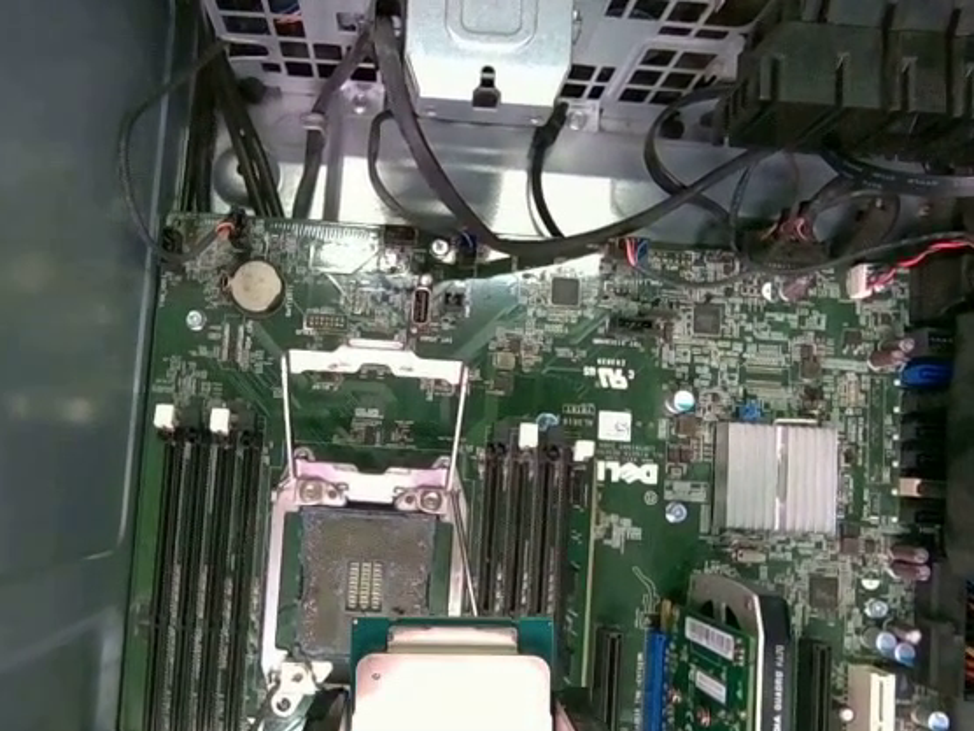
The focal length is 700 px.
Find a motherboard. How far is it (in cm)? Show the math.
Pixel: (594, 446)
Endpoints: (140, 491), (926, 550)
Size in pixels = √((926 - 140)² + (550 - 491)²) = 788 px
Real size ≈ 30.4 cm
Distance from the camera = focal length · real size / size in pixels = 700 · 30.4 / 788 = 27.0 cm
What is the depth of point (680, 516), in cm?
27.3
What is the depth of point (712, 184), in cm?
26.3
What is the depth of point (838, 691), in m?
0.271
